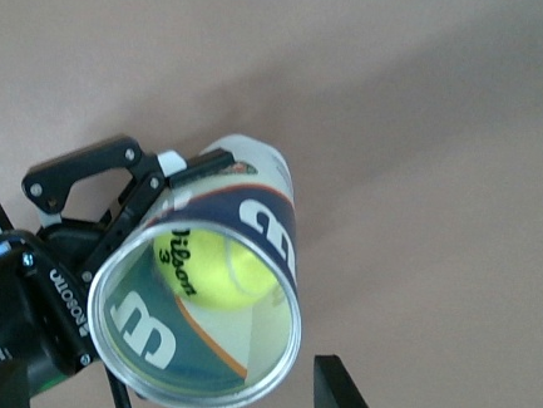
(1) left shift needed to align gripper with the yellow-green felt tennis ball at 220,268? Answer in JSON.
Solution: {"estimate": false}
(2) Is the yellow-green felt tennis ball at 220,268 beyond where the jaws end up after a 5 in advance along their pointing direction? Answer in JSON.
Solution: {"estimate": false}
